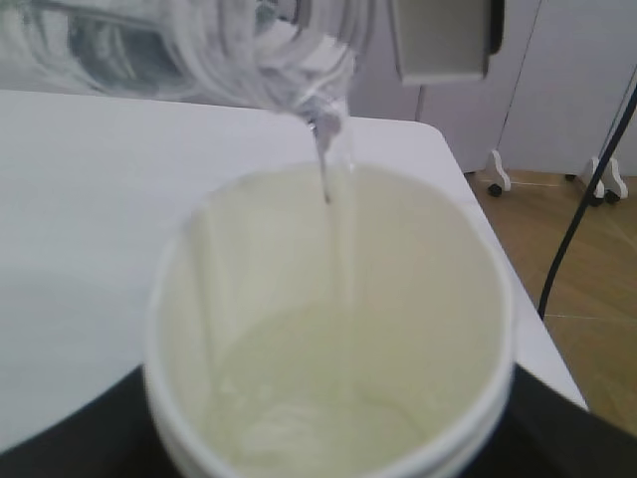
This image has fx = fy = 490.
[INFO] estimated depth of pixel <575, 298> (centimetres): 131
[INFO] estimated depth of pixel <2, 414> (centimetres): 19
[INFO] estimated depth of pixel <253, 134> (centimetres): 44
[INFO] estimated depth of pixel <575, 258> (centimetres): 146
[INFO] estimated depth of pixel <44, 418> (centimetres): 19
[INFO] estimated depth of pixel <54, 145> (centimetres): 39
